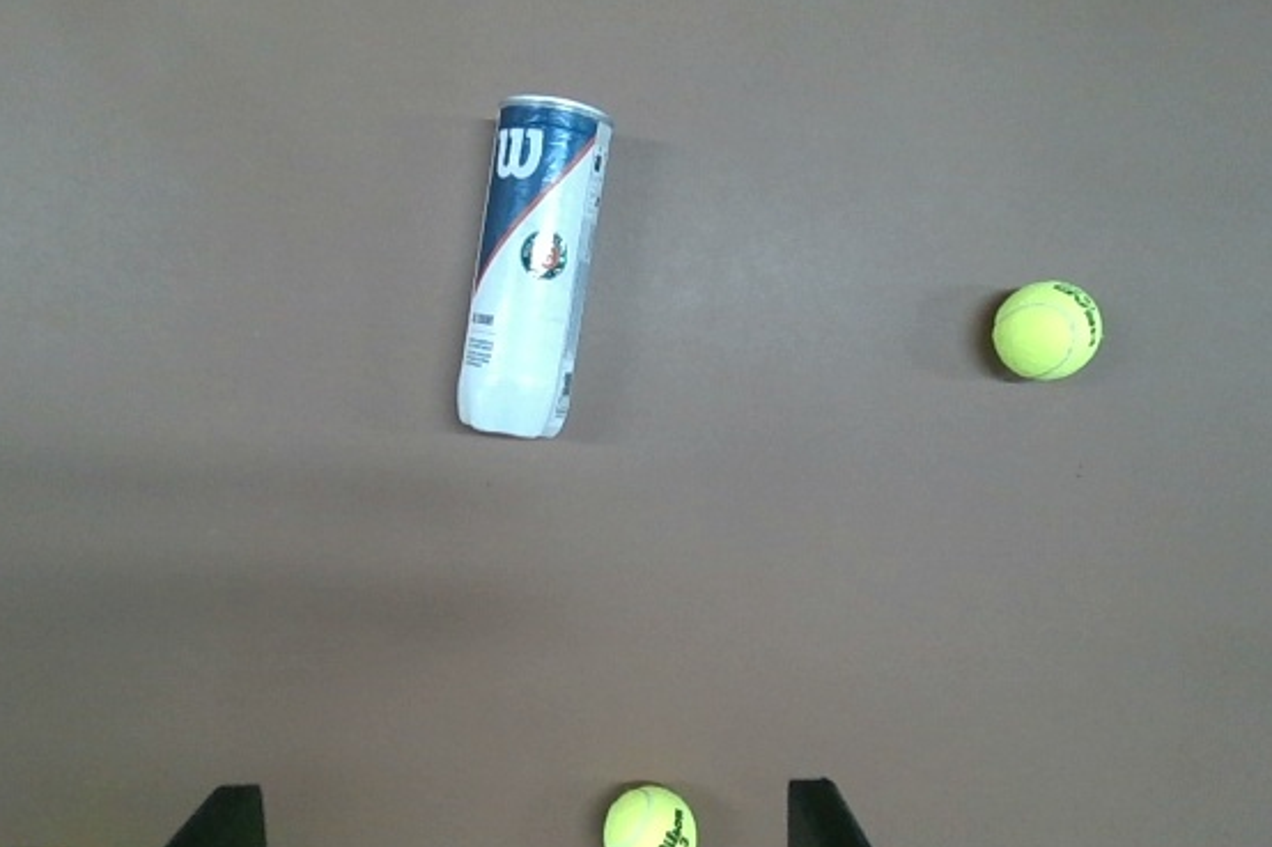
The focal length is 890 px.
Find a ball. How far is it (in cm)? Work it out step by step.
Position in the image: (1048, 324)
Endpoints: (993, 330), (1100, 330)
Size in pixels = 1100 - 993 = 107 px
Physical size ≈ 6.7 cm
Depth = focal length × physical size / size in pixels = 890 × 6.7 / 107 = 55.7 cm
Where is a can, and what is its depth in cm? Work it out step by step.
Position in the image: (552, 141)
Endpoints: (507, 435), (558, 99)
Size in pixels = √((558 - 507)² + (435 - 99)²) = 340 px
Physical size ≈ 20.9 cm
Depth = focal length × physical size / size in pixels = 890 × 20.9 / 340 = 54.7 cm
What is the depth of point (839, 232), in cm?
62.1
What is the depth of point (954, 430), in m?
0.642
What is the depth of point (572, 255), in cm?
56.3
